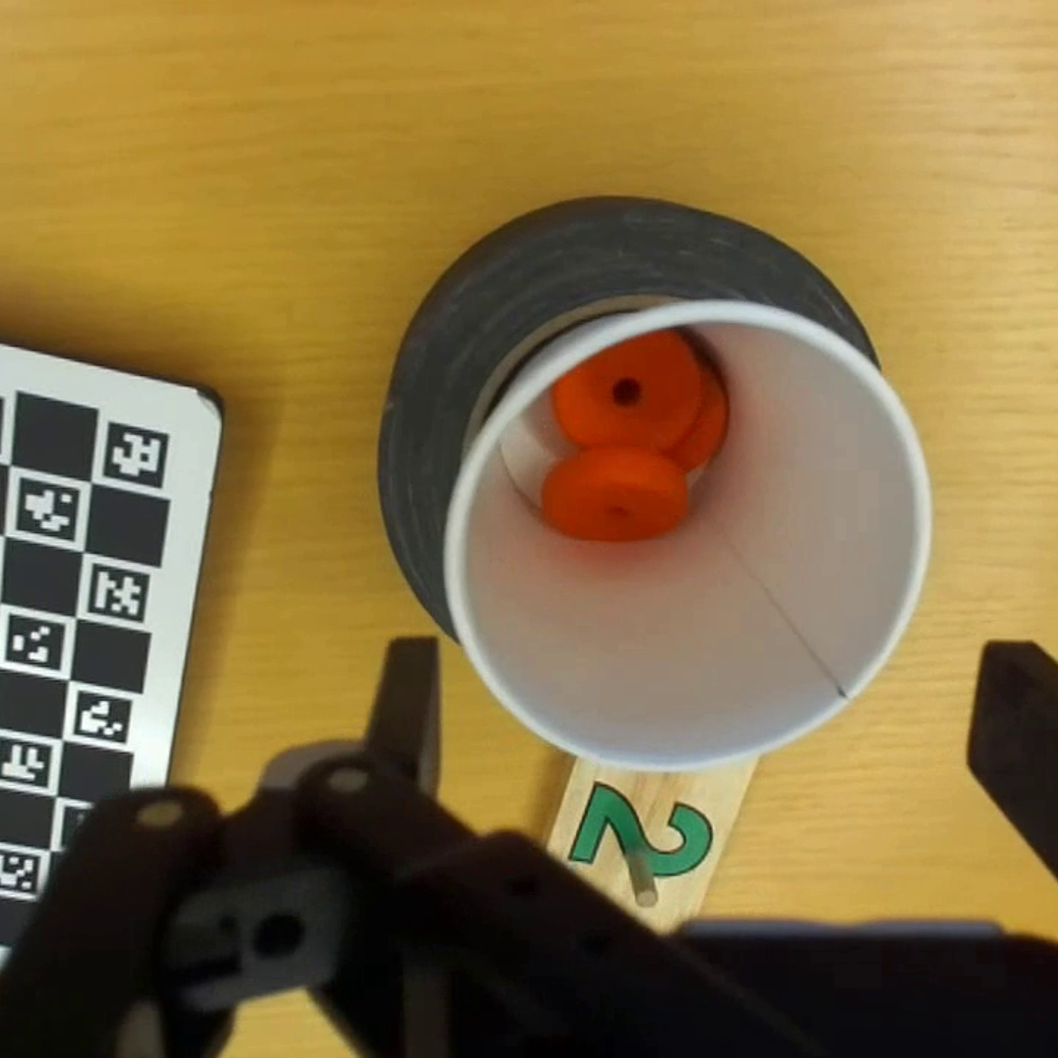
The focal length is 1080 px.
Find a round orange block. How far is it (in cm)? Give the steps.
Location: (613, 487)
Opposite edges: (542, 494), (686, 494)
Apparent size = 686 − 542 = 144 px
Physical size ≈ 3.6 cm
Distance = focal length × physical size ÷ apparent size = 1080 × 3.6 ÷ 144 = 27.0 cm
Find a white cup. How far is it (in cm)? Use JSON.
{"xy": [678, 648], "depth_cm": 23.7}
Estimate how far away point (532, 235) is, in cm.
23.2
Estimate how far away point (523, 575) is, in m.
0.25
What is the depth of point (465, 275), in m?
0.24
